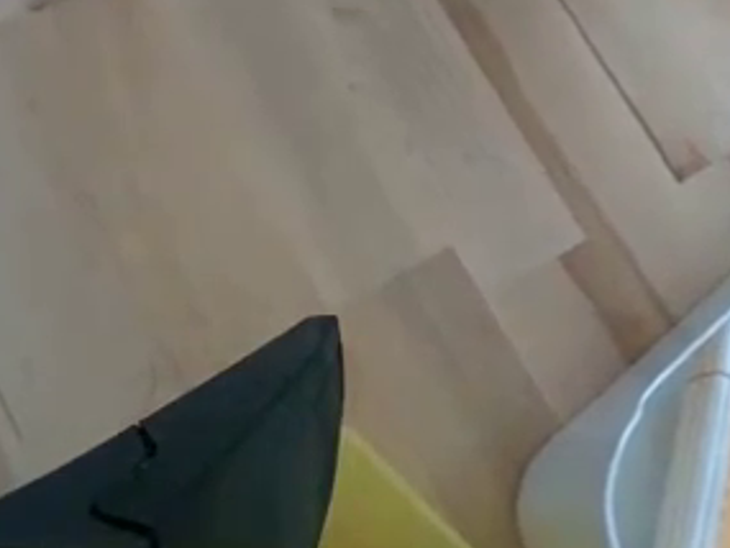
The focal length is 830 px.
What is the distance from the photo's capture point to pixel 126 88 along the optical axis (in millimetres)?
260

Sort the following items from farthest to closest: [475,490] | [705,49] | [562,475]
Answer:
[705,49] → [475,490] → [562,475]

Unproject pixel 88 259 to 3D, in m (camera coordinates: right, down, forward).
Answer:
(-0.075, -0.004, 0.245)

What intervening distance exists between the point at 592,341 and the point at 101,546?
0.734 feet

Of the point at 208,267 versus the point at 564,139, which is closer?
the point at 208,267

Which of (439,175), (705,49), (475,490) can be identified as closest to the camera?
(475,490)

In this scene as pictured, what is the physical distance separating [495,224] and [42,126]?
0.452 ft

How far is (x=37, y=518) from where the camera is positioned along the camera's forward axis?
6.4cm

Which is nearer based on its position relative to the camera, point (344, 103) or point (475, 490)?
point (475, 490)

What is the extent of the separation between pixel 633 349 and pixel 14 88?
0.204 metres

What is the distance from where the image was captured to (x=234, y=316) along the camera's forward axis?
24.8cm

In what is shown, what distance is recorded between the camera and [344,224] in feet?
0.854

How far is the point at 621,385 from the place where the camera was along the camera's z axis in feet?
0.793

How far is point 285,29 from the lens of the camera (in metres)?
0.274

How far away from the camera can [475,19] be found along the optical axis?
28.8cm

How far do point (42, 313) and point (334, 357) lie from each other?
0.160 m

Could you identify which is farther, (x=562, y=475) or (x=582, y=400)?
(x=582, y=400)

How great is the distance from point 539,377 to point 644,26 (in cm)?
14.3

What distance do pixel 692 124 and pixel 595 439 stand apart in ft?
0.495

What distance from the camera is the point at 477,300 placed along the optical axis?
261 mm

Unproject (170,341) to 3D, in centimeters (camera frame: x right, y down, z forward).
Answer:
(-5.3, 1.8, 24.3)

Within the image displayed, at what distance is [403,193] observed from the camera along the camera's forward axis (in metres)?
0.266

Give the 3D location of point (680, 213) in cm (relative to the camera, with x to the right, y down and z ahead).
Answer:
(11.1, -2.1, 28.1)
